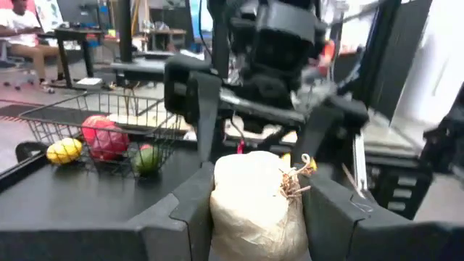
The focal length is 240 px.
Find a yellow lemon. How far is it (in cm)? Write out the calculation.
Position in the image: (63, 151)
Edge pixels: (59, 140), (70, 162)
Size in the image = sqrt((70 - 59)^2 + (162 - 140)^2) = 25 px
True size ≈ 5.5 cm
Distance = focal length * true size / size in the image = 240 * 5.5 / 25 = 52.8 cm
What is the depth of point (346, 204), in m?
0.067
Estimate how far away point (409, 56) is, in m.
3.276
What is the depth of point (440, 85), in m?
3.387
